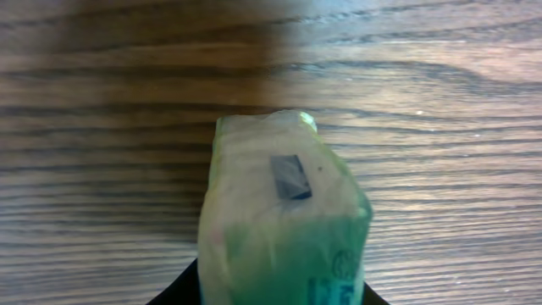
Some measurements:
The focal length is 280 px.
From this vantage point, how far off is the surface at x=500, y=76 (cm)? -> The camera is 8.2 cm from the surface at x=500, y=76.
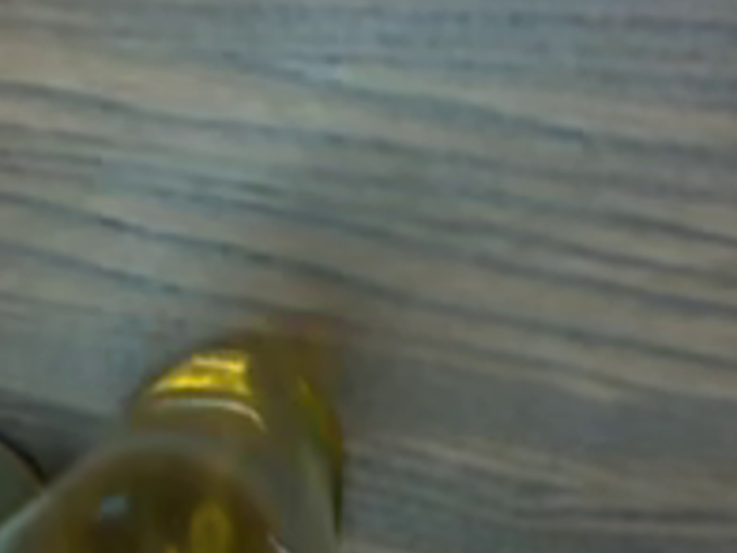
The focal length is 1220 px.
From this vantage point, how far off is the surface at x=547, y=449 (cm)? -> The camera is 24.3 cm from the surface at x=547, y=449.
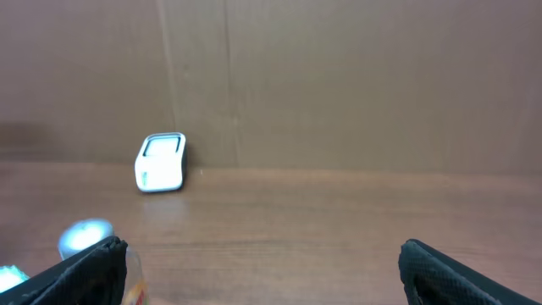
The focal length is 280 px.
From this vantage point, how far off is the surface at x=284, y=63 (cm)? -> The camera is 57.1 cm from the surface at x=284, y=63.
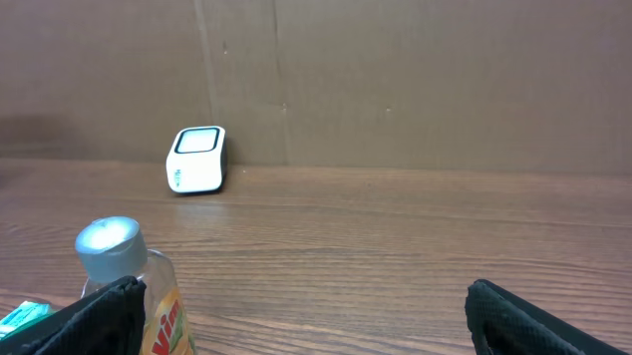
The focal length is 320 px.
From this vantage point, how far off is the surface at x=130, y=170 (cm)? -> The camera is 66.9 cm from the surface at x=130, y=170.
